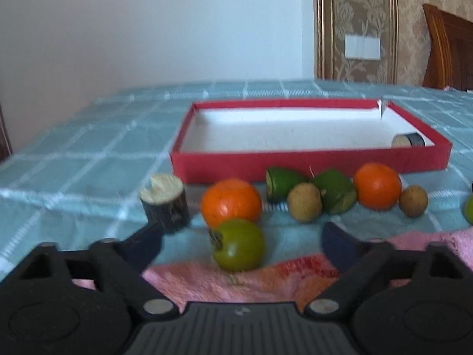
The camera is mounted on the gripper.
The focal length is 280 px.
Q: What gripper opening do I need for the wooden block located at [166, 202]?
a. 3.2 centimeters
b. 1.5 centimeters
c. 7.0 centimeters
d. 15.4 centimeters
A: a. 3.2 centimeters
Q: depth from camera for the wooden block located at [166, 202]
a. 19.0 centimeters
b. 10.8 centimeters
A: a. 19.0 centimeters
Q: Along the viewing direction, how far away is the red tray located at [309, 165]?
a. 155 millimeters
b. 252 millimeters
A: b. 252 millimeters
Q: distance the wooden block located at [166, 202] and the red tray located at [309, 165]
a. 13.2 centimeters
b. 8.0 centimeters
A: a. 13.2 centimeters
